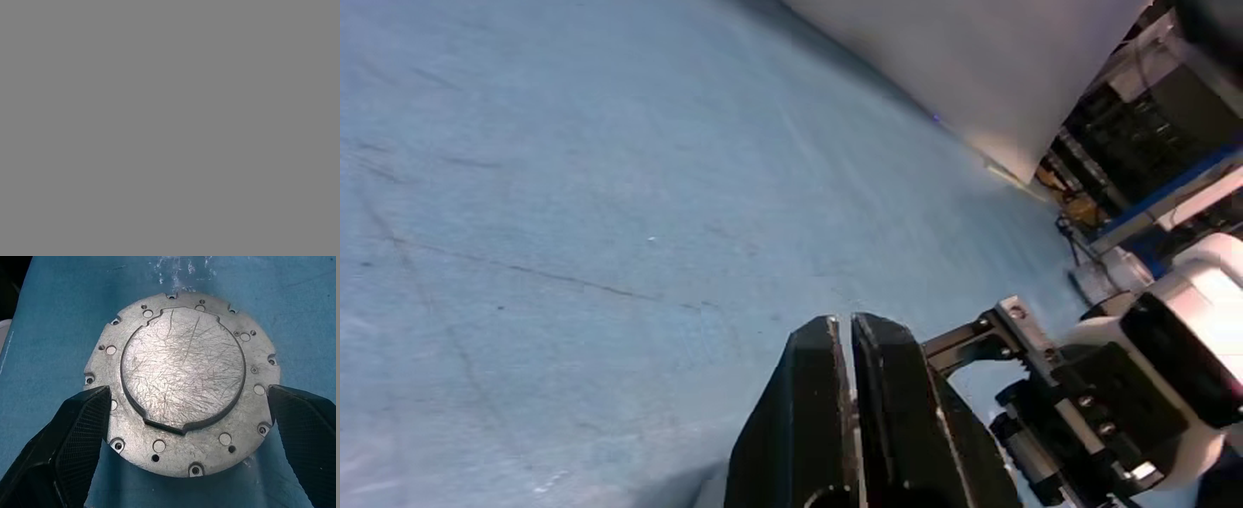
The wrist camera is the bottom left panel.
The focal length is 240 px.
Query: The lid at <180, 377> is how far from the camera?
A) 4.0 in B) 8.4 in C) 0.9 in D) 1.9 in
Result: A) 4.0 in
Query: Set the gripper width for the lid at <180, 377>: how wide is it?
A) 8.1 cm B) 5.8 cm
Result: A) 8.1 cm
